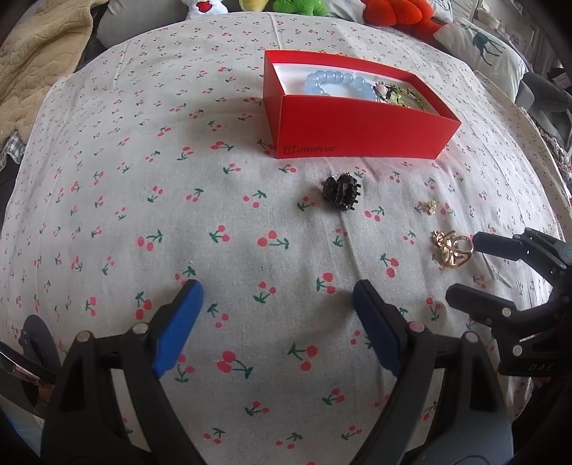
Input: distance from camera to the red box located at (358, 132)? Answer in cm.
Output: roughly 14.7 cm
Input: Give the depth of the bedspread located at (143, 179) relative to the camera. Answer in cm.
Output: roughly 14.4 cm
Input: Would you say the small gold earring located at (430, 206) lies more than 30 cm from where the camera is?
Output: no
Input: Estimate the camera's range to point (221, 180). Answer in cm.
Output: roughly 14.5 cm
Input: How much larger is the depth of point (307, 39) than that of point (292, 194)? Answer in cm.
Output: roughly 13.2 cm
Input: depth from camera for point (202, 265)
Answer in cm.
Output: roughly 12.1 cm
